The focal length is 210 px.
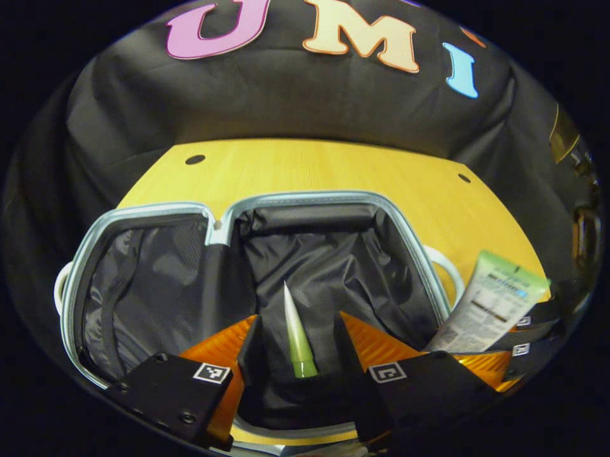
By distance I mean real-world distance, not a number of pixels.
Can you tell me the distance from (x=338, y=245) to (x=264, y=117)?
0.448 m

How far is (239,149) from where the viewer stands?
491mm

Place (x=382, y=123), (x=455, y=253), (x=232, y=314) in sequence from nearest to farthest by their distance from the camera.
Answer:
(x=232, y=314), (x=455, y=253), (x=382, y=123)

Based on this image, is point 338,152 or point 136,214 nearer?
point 136,214

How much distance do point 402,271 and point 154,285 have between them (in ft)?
0.979

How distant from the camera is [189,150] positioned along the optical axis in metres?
0.489

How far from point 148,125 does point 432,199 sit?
0.821 m

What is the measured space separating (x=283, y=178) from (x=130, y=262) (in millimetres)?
331

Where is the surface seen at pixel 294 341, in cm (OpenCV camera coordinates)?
(-1.0, 13.0, 17.6)

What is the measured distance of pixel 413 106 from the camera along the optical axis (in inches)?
17.67

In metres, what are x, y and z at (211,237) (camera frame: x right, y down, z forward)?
(-0.100, 0.011, 0.203)

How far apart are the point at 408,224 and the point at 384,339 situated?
18.4 centimetres

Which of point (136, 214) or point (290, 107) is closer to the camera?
point (136, 214)

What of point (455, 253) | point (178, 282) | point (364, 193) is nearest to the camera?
point (178, 282)

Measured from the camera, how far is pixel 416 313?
0.608 feet

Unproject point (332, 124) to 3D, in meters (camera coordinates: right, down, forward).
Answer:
(0.081, -0.340, 0.509)

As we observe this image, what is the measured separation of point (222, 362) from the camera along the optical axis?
0.070 metres

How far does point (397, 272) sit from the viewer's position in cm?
23.4

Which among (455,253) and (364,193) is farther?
(455,253)

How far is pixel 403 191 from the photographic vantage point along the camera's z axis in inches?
16.53

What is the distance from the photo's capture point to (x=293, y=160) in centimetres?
46.3

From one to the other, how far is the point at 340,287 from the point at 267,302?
91mm

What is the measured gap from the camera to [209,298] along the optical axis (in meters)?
0.149
